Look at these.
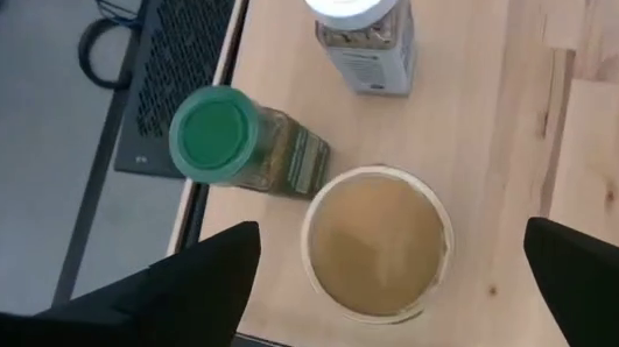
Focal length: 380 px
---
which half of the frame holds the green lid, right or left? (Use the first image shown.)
left
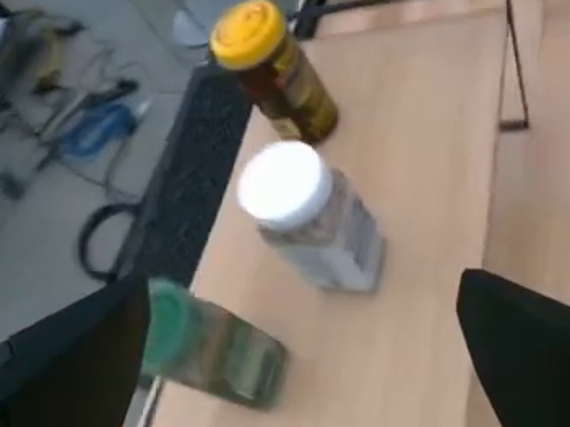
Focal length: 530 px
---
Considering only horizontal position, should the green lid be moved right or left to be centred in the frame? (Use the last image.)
right
